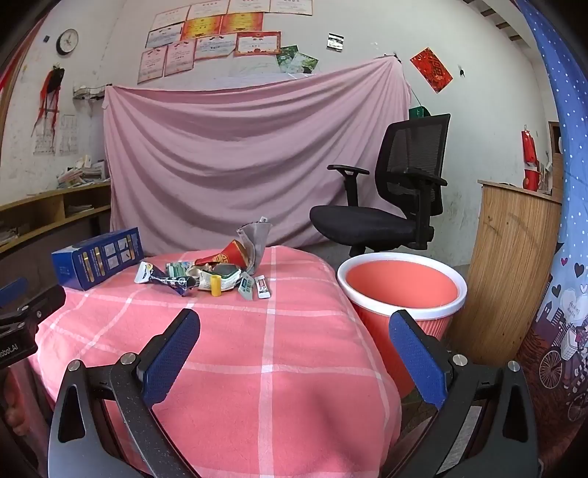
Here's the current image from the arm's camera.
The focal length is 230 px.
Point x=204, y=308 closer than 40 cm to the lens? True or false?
True

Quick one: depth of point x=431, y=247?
146.1 cm

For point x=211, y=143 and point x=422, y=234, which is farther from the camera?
Point x=211, y=143

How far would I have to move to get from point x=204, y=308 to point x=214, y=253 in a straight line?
25.4 cm

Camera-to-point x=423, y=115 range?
101.1 cm

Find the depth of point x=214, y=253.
49.9 cm

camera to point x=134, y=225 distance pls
106.6 cm

